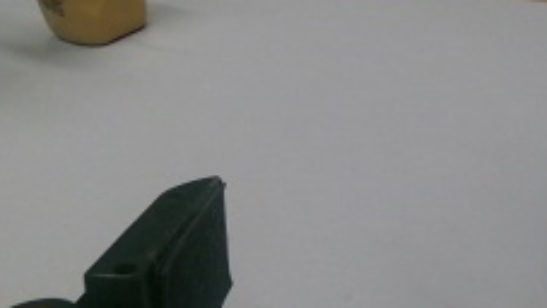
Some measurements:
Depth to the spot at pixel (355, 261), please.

20.0 centimeters.

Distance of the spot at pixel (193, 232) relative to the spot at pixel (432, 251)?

13.7 centimeters.

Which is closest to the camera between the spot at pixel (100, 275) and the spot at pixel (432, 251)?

The spot at pixel (100, 275).

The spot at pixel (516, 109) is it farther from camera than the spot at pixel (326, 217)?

Yes.

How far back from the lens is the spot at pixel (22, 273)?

22.6 centimeters.

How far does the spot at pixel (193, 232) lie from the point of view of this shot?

8.5 centimeters.

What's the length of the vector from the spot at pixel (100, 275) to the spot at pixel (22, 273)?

17.8 centimeters.

